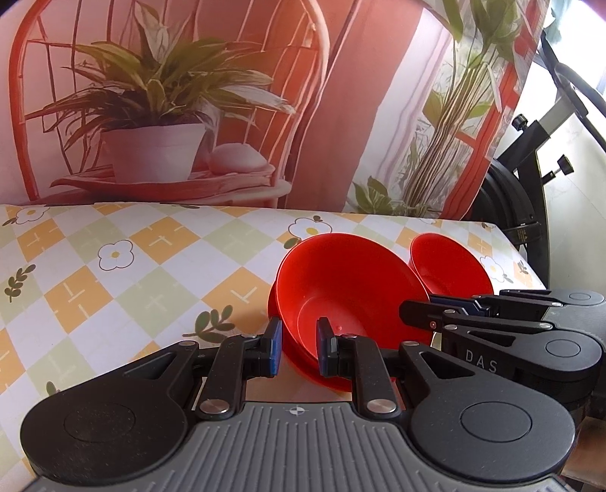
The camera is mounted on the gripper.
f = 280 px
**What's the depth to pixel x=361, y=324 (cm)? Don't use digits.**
Twenty-two centimetres.

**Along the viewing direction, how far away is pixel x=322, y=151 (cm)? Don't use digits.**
Forty-four centimetres.

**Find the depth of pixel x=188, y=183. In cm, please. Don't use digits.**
Thirty-nine centimetres.

